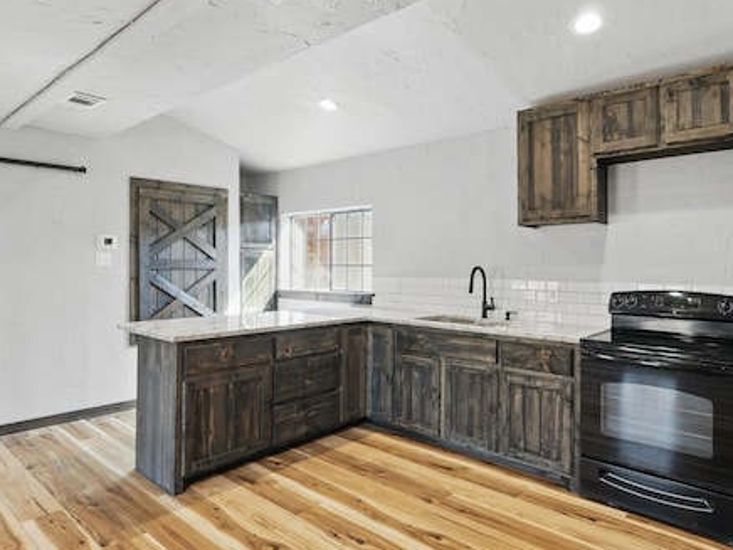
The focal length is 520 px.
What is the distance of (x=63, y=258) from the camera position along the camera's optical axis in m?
4.43

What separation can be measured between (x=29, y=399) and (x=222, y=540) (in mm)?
2662

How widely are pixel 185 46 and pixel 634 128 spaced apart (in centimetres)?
260

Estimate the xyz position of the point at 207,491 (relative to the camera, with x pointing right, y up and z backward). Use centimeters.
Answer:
(-91, -125, -306)

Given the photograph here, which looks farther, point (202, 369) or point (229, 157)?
point (229, 157)

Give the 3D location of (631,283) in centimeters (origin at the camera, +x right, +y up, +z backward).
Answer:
(178, -5, -339)

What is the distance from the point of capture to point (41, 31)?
8.19ft

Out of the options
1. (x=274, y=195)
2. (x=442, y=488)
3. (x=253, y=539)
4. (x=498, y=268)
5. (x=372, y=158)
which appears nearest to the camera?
(x=253, y=539)

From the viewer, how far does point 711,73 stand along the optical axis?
8.93 ft

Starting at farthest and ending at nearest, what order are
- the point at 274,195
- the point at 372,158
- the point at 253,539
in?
the point at 274,195 > the point at 372,158 > the point at 253,539

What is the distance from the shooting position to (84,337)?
457cm

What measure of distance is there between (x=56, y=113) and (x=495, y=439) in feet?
12.7

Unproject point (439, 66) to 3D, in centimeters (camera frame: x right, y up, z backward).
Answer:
(51, 145, -352)

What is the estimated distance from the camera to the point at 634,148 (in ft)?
9.90

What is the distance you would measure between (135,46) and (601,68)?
8.65 feet

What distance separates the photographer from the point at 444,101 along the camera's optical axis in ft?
12.9

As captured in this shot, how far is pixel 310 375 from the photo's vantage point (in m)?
3.77

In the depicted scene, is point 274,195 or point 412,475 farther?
point 274,195

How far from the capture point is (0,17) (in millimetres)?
2353

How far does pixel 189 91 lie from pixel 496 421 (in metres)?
2.91

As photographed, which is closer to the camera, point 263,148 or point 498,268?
point 498,268

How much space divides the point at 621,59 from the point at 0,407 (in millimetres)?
5027

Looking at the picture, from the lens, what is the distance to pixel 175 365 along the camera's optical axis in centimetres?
300
